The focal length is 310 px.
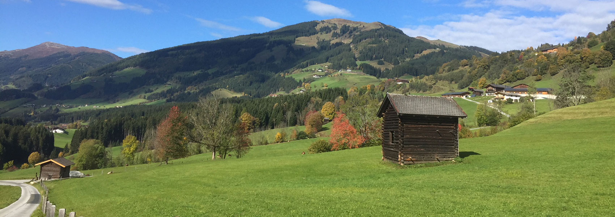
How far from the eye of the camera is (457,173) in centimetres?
2614

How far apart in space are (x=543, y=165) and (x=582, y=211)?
14.8 meters

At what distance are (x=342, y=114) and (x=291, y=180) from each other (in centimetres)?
4593

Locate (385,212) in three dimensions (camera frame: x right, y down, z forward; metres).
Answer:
(3.76, 4.97, 14.76)

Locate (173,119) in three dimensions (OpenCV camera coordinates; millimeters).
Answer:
(-25959, 2067, 59562)

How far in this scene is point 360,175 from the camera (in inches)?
1150

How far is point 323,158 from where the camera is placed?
43344mm

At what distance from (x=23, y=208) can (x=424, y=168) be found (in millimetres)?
40150

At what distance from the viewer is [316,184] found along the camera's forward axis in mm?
25969

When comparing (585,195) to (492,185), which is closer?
(585,195)

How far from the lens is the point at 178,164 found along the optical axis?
200 feet

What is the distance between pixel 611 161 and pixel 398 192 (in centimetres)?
1900

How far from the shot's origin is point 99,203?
79.4 ft

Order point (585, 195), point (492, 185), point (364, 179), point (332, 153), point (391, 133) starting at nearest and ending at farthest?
point (585, 195)
point (492, 185)
point (364, 179)
point (391, 133)
point (332, 153)

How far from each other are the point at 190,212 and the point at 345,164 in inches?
837

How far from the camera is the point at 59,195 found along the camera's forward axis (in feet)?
115

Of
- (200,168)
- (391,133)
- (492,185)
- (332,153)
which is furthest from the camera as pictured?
(332,153)

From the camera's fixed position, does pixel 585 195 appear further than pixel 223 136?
No

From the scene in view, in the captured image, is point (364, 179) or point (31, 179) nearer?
point (364, 179)

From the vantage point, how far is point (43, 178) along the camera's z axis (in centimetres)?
5750

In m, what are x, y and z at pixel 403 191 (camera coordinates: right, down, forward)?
(6.27, 5.44, 20.14)

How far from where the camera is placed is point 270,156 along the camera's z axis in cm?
5597

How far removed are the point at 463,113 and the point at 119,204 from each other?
32.8 meters
